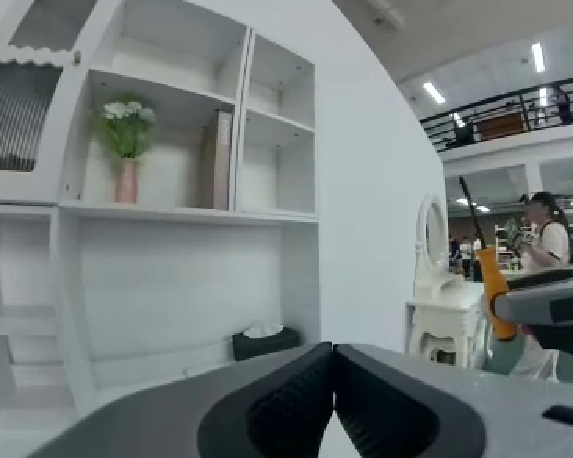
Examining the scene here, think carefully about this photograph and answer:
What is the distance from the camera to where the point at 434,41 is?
329.0 cm

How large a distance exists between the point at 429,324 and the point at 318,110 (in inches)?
59.34

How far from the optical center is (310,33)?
3.583 feet

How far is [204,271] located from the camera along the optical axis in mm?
791

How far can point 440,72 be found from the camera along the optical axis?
12.266ft

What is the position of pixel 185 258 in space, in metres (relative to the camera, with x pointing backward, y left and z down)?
(-0.762, 0.333, 0.096)

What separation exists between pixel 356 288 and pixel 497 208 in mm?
6039

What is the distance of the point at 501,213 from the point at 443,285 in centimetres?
520.7

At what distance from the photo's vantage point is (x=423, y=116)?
448.5cm

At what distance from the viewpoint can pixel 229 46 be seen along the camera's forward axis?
2.392 ft

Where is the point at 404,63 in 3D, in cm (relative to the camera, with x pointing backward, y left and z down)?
(-379.8, -225.9, -340.1)

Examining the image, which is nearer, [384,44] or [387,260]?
[387,260]

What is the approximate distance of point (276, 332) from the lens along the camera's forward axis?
807 mm

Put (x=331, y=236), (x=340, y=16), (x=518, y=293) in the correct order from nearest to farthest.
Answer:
(x=518, y=293) → (x=331, y=236) → (x=340, y=16)

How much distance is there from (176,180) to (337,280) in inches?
31.43

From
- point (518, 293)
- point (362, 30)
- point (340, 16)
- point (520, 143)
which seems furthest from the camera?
point (362, 30)

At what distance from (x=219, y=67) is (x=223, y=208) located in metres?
0.613

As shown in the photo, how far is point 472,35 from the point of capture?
2.844 meters

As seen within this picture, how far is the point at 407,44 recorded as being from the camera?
359.1cm

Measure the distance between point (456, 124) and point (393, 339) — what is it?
4.487 metres

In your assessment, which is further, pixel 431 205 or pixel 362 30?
pixel 362 30

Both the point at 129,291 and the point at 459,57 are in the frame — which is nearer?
the point at 129,291

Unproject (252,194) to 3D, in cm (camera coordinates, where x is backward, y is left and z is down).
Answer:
(-90.8, 13.0, -13.2)
